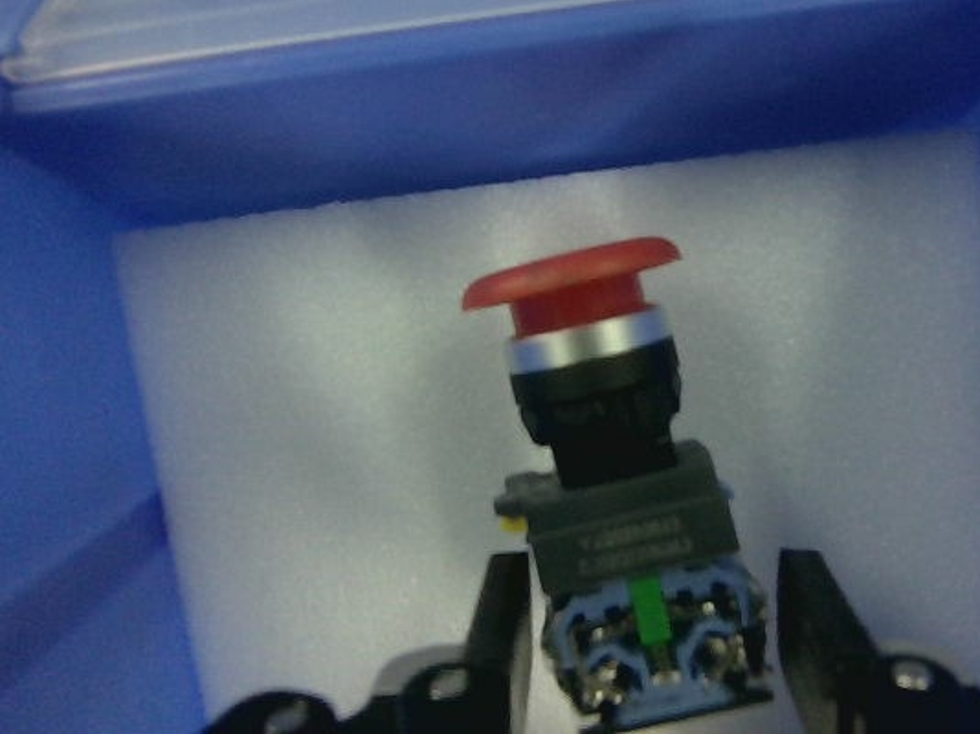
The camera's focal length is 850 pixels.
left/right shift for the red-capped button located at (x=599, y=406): Left by 1.0 centimetres
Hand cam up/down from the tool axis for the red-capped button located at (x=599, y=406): Up
